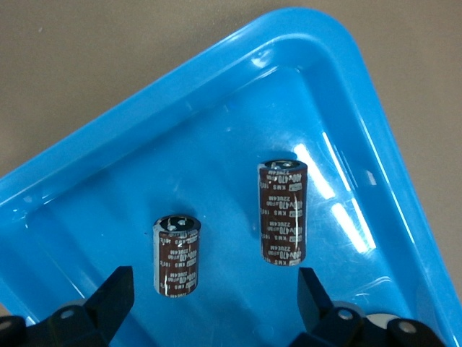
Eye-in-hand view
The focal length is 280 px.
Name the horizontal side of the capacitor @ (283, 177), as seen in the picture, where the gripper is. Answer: left
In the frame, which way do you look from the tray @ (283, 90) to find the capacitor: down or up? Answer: down
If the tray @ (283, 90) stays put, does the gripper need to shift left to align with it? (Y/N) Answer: N
